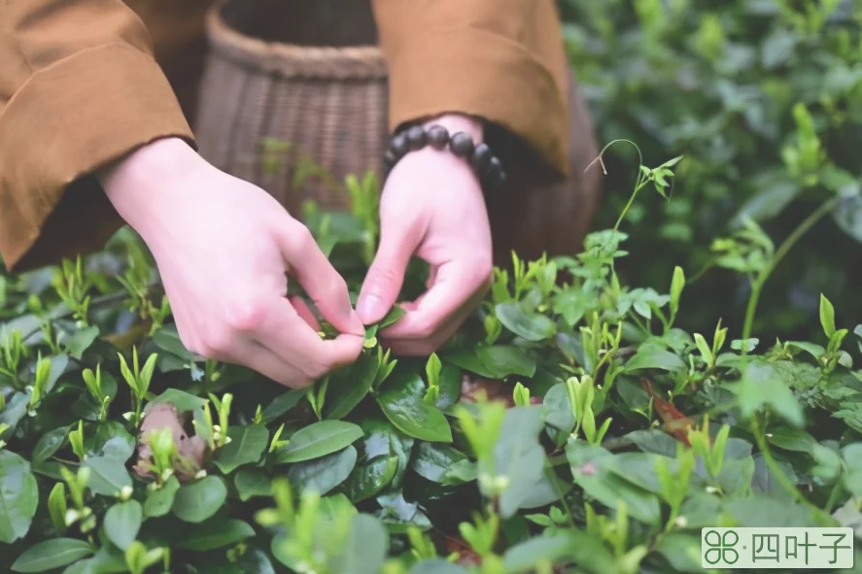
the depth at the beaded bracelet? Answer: 74.2 cm
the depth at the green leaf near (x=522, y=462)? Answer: 54.7 cm
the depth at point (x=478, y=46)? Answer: 77.6 cm
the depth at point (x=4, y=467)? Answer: 63.0 cm
